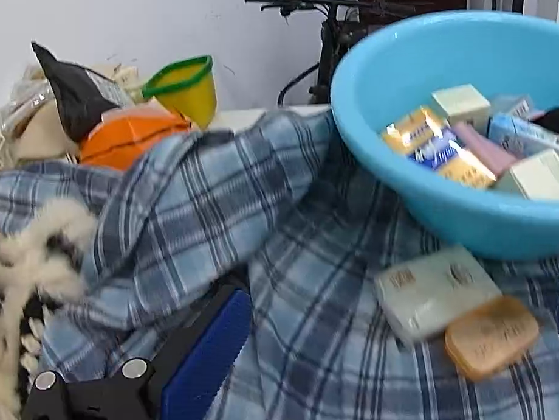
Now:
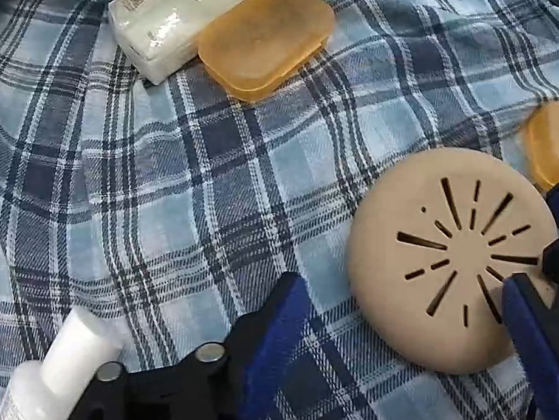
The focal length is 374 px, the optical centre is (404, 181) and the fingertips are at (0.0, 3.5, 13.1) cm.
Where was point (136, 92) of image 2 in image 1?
[389, 346]
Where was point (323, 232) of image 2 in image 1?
out of view
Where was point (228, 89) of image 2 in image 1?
[459, 368]
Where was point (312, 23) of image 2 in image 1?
[524, 338]
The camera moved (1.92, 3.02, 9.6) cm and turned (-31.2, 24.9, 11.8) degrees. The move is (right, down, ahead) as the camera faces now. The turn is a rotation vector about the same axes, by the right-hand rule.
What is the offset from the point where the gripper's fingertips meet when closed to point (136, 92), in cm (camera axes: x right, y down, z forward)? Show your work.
Same point in image 1: (389, 346)
Lens distortion: too large to triangulate
Depth ≈ 13.5 cm
Right of the camera ≈ -12.2 cm
Down from the camera ≈ -4.1 cm
From the fingertips = (right, down, depth) - fingertips = (-12.2, -4.1, 13.5) - (0.0, 3.5, 13.1) = (-12.2, -7.6, 0.4) cm
Is that point where the fingertips would close? no
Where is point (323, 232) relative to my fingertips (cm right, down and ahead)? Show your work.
Same point in image 1: out of view, so can't triangulate
Depth ≈ 13.2 cm
Right of the camera = (x - centre x) · depth / focal length = (323 - 404) · 13.2 / 374 = -2.9 cm
Down from the camera = (y - centre y) · depth / focal length = (232 - 181) · 13.2 / 374 = 1.8 cm
From the fingertips = (right, down, depth) - fingertips = (-2.9, 1.8, 13.2) - (0.0, 3.5, 13.1) = (-2.9, -1.7, 0.1) cm
Is that point where the fingertips would close? maybe
